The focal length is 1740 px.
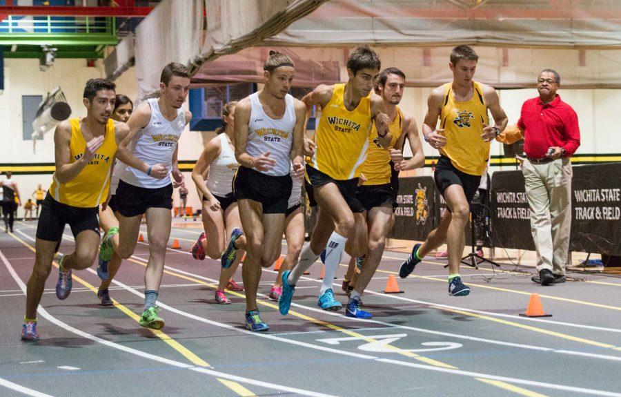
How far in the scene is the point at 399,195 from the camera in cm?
3362

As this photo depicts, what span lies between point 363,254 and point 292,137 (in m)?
2.70

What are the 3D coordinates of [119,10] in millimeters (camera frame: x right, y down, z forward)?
(-6114, -6014, 55719)

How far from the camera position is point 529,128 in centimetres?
2070

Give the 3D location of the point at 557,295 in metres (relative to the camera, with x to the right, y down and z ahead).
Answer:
(2.50, 0.99, 17.64)

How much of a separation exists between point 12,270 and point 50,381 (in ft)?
57.4

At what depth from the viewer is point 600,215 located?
2200cm

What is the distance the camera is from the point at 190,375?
10.2m

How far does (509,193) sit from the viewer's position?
25.7 m

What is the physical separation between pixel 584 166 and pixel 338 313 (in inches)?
316

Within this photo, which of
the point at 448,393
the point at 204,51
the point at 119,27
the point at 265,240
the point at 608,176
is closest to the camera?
the point at 448,393

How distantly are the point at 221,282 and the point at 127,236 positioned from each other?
2948 mm

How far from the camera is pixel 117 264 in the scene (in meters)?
17.0

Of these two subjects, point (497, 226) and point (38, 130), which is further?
point (38, 130)

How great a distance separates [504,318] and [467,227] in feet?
45.1

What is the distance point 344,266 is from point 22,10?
30602 mm

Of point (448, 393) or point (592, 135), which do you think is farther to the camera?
point (592, 135)

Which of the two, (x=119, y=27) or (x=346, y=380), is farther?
(x=119, y=27)

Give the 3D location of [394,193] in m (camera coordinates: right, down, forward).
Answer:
(0.79, -0.05, 16.28)

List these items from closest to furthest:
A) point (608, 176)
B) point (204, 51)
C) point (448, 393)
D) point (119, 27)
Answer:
point (448, 393), point (608, 176), point (204, 51), point (119, 27)

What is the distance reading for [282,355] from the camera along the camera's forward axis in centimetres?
1138

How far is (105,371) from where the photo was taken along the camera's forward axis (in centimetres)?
1062

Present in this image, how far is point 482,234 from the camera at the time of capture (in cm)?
2631
